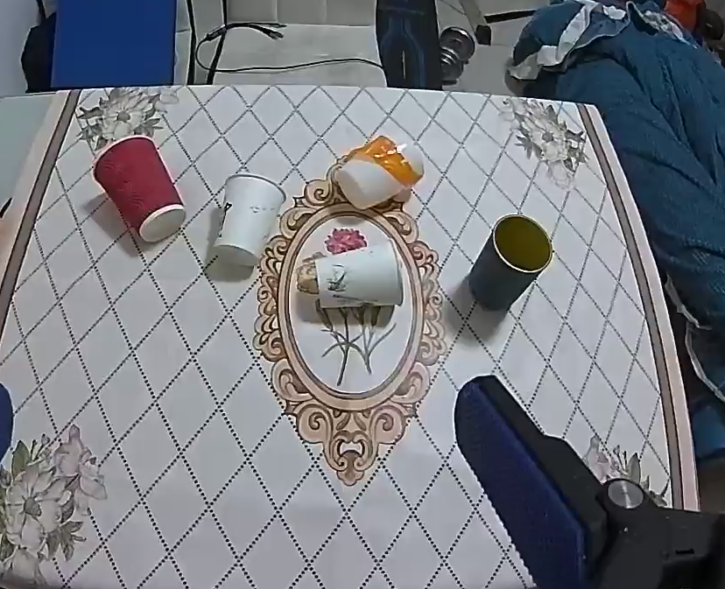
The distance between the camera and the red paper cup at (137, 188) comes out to 56.0cm.
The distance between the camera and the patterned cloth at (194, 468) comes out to 50.3cm.
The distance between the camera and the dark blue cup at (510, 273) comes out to 55.0cm.
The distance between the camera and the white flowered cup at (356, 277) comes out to 56.0cm.
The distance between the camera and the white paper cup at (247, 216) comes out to 57.4cm.
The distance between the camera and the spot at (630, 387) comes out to 61.4cm.
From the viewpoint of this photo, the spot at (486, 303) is 62.4cm away.
